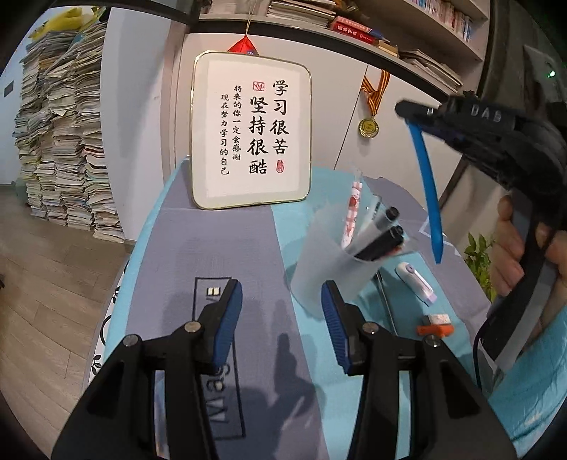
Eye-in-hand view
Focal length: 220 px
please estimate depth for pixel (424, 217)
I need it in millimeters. 444 millimeters
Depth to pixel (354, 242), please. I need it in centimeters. 14.6 centimeters
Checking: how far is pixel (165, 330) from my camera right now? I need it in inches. 6.3 inches
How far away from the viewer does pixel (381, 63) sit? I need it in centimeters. 46.0 centimeters
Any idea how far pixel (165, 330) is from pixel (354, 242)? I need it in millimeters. 177 millimeters
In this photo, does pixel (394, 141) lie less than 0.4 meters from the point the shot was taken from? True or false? false
